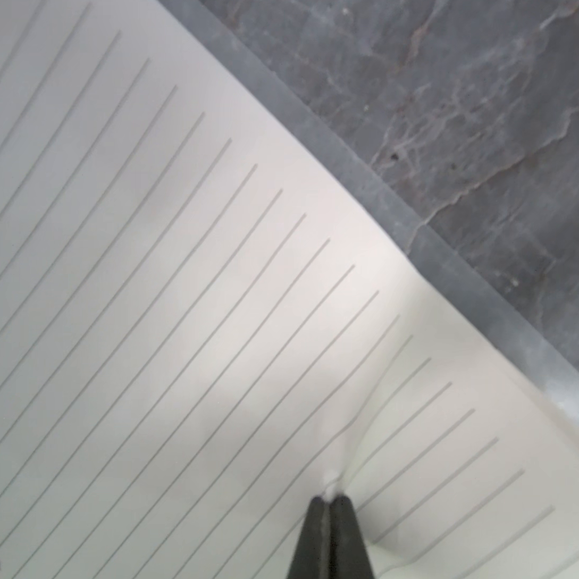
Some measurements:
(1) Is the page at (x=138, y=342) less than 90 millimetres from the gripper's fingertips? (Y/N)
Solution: Y
